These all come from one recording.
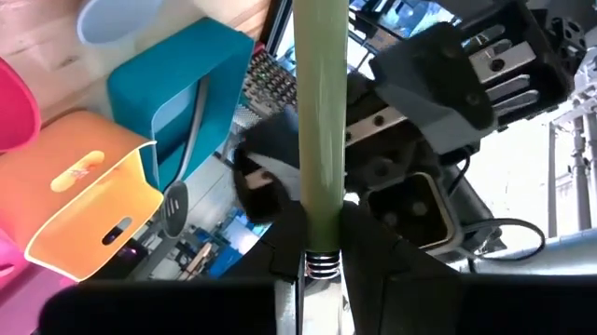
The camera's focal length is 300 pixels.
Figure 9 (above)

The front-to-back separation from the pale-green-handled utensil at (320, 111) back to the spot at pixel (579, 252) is two hundred one centimetres.
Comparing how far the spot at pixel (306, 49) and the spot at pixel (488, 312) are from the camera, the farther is the spot at pixel (306, 49).
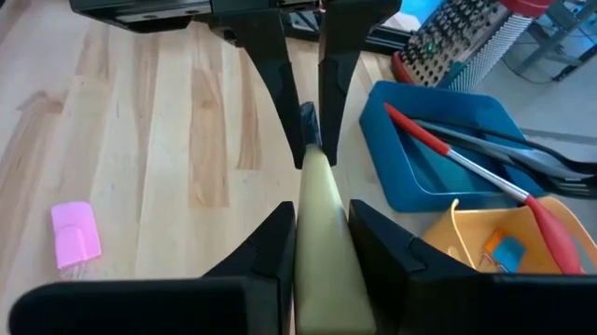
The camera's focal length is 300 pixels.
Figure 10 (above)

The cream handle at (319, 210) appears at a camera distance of ten centimetres.
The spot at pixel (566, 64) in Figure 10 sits two hundred ninety-six centimetres from the camera.
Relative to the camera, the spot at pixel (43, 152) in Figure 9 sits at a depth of twenty-six centimetres.
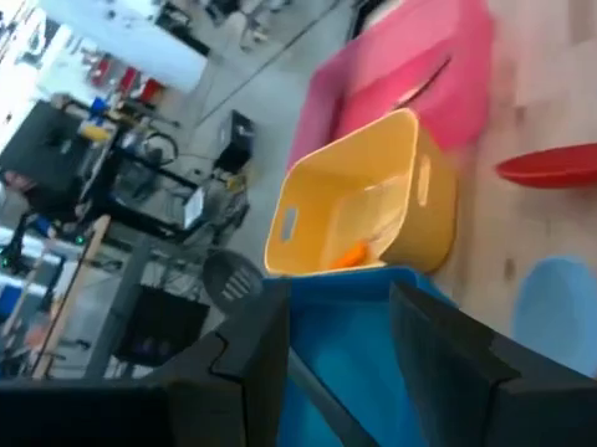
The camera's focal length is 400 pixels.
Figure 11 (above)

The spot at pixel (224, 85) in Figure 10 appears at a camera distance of forty-three centimetres.
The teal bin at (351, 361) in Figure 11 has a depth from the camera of forty centimetres.
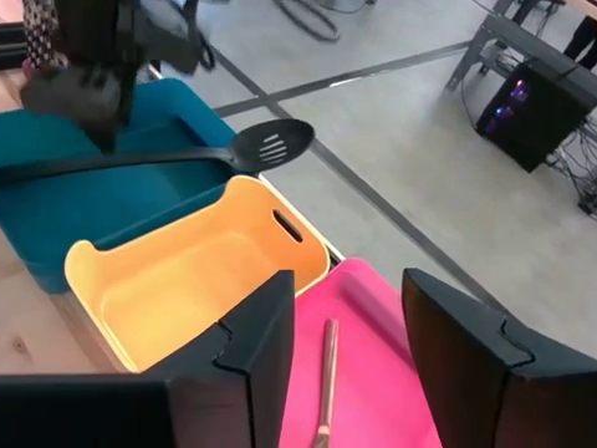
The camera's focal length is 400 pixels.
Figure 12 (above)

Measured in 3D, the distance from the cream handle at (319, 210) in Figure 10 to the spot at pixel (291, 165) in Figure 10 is twenty-nine centimetres.
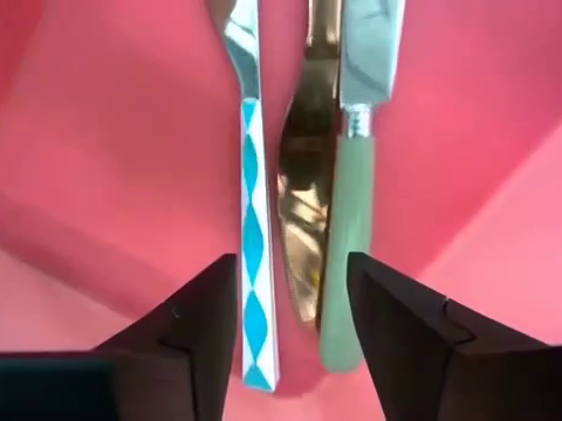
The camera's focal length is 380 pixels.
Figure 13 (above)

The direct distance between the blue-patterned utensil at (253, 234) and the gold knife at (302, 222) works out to two centimetres.
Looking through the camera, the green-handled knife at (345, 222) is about fourteen centimetres away.
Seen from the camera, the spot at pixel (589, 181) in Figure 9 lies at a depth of two hundred seventy-three centimetres.
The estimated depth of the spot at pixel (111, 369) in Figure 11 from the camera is two hundred seventy-four centimetres.
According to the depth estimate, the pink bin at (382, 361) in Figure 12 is forty-two centimetres from the camera.
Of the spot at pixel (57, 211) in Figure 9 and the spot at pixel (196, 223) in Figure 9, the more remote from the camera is the spot at pixel (196, 223) in Figure 9.
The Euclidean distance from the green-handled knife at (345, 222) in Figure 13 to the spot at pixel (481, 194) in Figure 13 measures five centimetres.
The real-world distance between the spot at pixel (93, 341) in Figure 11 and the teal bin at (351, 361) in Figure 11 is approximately two hundred ninety-one centimetres.
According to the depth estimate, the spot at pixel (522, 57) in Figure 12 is two hundred fifty-five centimetres from the camera.
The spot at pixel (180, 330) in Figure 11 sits two hundred sixty-seven centimetres from the camera.
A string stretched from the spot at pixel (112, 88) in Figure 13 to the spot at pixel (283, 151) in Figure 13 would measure six centimetres.
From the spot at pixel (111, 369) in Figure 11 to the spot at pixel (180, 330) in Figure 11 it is fifty-eight centimetres.
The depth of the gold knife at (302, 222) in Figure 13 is fourteen centimetres.
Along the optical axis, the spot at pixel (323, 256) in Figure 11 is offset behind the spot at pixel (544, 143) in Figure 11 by seventeen centimetres.
